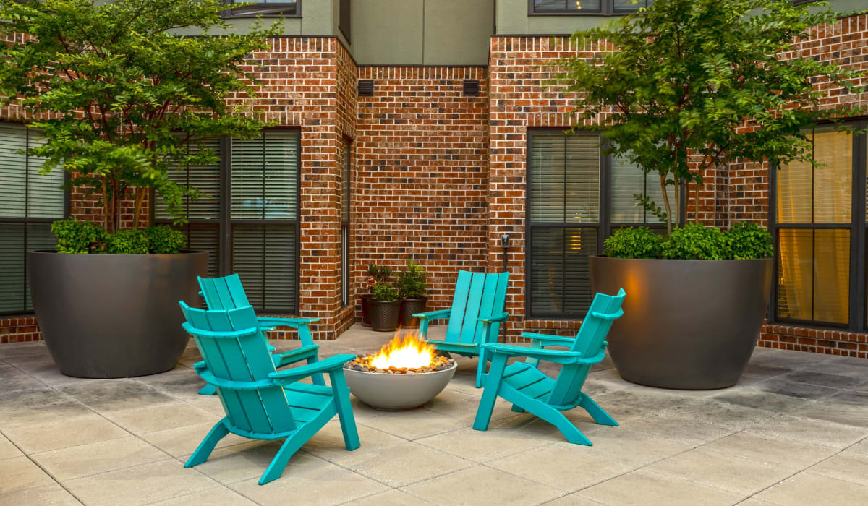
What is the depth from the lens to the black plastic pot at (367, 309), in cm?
839.8
